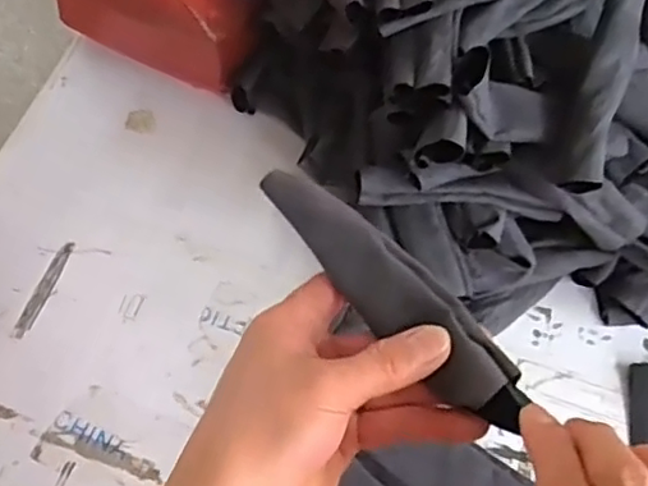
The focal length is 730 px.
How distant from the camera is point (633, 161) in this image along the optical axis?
526mm

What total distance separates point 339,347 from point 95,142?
34.6 centimetres

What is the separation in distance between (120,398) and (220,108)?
25.4 centimetres

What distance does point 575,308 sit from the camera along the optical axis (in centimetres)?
56.5

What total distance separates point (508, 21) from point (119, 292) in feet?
1.091

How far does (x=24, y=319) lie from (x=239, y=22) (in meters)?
0.273

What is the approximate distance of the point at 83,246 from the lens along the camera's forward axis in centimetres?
54.7

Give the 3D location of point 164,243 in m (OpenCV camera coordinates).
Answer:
(-0.123, 0.000, 0.554)

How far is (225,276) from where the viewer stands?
1.767 feet

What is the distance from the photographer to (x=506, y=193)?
0.510m

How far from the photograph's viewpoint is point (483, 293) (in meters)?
0.549

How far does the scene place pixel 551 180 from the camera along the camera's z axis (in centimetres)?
50.0

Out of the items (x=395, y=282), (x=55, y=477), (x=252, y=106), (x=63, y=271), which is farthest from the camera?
(x=252, y=106)

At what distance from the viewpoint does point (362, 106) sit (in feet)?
1.810

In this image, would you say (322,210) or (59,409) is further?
(59,409)

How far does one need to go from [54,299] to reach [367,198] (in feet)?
0.789

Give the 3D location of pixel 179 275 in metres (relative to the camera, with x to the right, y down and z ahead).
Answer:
(-0.109, 0.024, 0.542)

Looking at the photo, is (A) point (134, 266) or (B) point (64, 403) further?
(A) point (134, 266)

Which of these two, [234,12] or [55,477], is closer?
[55,477]

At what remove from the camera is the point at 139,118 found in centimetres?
60.6

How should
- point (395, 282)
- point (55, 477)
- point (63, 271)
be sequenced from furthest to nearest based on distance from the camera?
point (63, 271)
point (55, 477)
point (395, 282)

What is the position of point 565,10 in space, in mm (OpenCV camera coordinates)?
(162, -155, 490)

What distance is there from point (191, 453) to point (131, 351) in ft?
0.787
